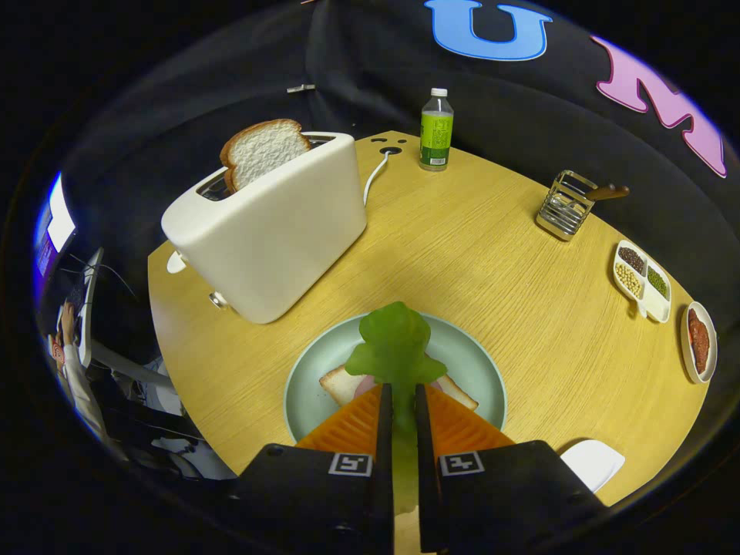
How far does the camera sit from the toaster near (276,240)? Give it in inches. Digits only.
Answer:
9.0
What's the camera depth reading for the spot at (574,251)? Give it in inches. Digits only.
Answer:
12.3
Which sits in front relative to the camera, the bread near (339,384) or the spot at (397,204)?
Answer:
bread near (339,384)
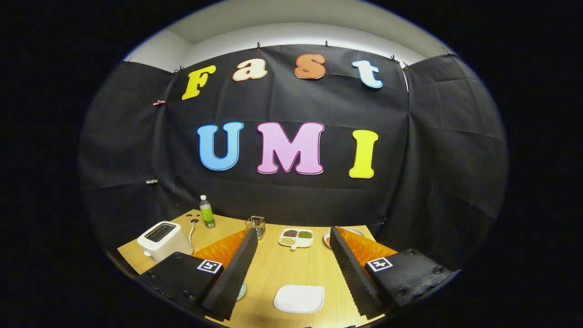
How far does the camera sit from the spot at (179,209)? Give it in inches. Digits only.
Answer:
37.3
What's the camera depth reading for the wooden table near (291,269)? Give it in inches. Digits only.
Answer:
17.0
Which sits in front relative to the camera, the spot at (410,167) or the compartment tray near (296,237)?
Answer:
compartment tray near (296,237)
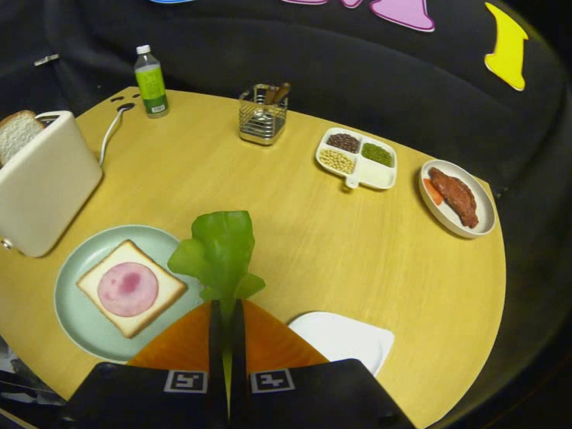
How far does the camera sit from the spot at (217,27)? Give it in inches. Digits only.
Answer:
18.5
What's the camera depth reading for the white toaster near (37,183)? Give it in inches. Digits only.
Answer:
8.6
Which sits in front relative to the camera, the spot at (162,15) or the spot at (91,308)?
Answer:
spot at (91,308)
